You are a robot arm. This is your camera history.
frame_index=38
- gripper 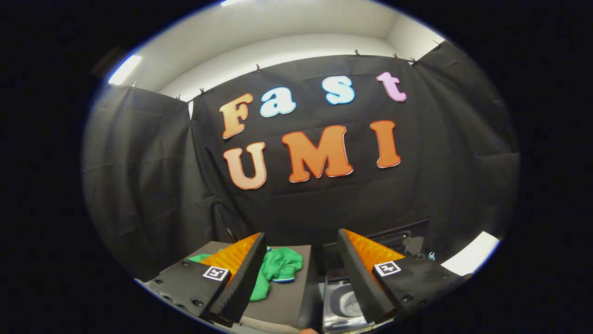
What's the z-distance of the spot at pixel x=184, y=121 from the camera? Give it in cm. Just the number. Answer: 79.4
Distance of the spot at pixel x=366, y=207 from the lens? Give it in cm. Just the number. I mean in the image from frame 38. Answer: 83.2
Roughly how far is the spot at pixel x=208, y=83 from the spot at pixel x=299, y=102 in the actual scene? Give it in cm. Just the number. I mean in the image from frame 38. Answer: 89.2
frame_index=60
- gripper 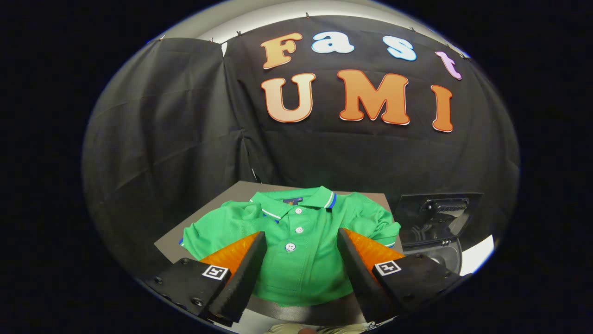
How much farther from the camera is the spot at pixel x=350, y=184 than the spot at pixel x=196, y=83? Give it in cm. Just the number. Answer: 37.3
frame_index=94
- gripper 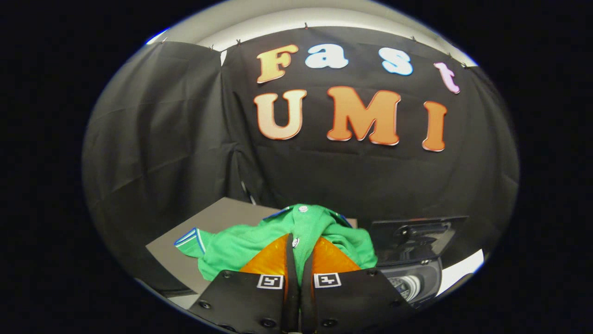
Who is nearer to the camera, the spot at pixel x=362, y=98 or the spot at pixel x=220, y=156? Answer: spot at pixel x=362, y=98
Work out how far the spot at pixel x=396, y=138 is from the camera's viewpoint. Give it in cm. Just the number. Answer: 65.3
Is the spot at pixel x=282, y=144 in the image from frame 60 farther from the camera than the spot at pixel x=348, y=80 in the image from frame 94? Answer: Yes.
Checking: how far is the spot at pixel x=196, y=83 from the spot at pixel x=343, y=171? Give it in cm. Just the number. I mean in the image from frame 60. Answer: 96.9
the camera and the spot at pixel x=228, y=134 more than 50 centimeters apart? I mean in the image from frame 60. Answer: Yes.
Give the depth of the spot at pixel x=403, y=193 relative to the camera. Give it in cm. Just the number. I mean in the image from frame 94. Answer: 71.6
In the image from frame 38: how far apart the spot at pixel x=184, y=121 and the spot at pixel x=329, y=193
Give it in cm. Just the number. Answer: 118.1
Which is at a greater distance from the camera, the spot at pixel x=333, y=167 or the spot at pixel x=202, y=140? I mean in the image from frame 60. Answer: spot at pixel x=333, y=167
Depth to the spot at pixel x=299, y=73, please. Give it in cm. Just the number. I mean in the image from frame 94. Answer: 65.9
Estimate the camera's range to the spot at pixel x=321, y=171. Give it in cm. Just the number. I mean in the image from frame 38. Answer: 85.6
